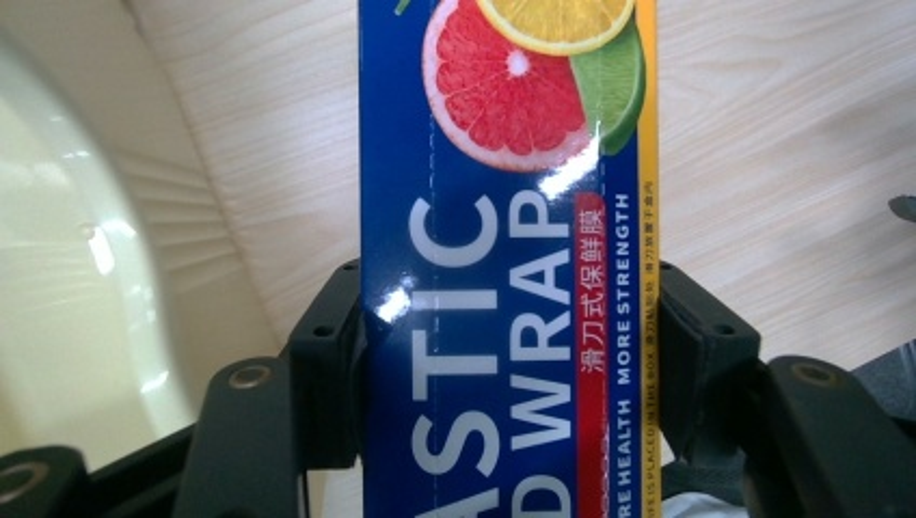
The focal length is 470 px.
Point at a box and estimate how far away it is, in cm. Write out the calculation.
Pixel: (510, 113)
Opposite edges: (361, 259), (655, 257)
Size in the image = √((655 − 361)² + (259 − 257)²) = 294 px
True size ≈ 5.2 cm
Depth = focal length × true size / size in the image = 470 × 5.2 / 294 = 8.3 cm
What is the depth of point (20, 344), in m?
0.25
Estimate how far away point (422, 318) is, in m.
0.08
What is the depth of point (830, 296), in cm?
35.1
